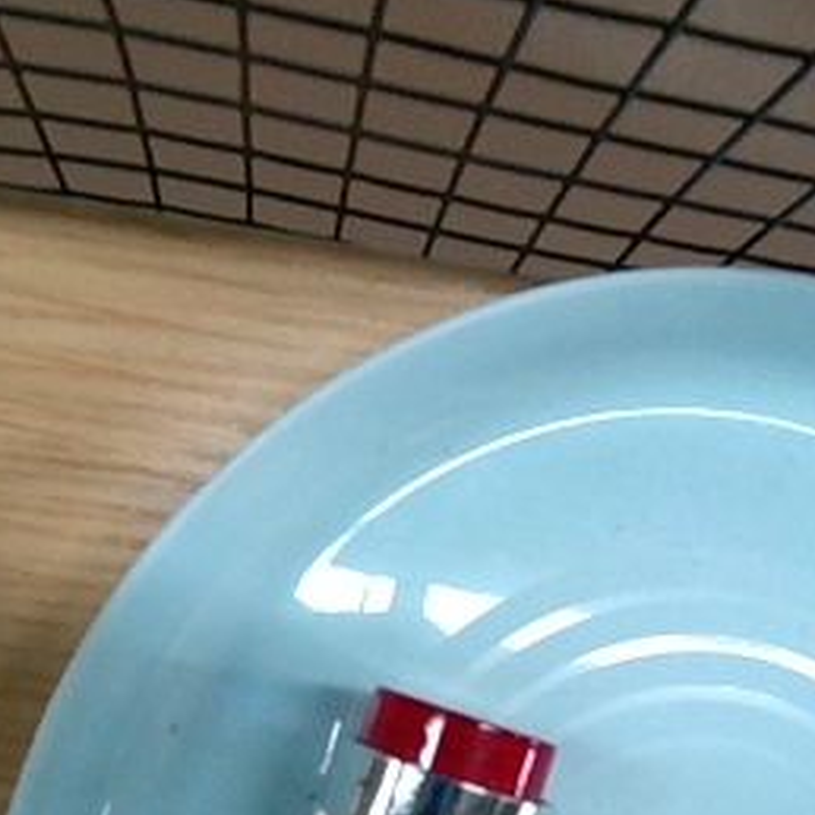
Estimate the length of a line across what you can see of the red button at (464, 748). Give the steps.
Actual span ≈ 2.2 cm
Endpoints: (370, 717), (547, 776)
Apparent span = √((547 - 370)² + (776 - 717)²) = 187 px
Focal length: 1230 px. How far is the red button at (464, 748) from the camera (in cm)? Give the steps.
Depth = focal length × actual span / apparent span = 1230 × 2.2 / 187 = 14.5 cm
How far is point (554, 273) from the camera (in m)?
0.18
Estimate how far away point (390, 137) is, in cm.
14.2
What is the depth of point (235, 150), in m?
0.15
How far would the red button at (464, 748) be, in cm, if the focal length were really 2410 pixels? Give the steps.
Depth = focal length × actual span / apparent span = 2410 × 2.2 / 187 = 28.4 cm
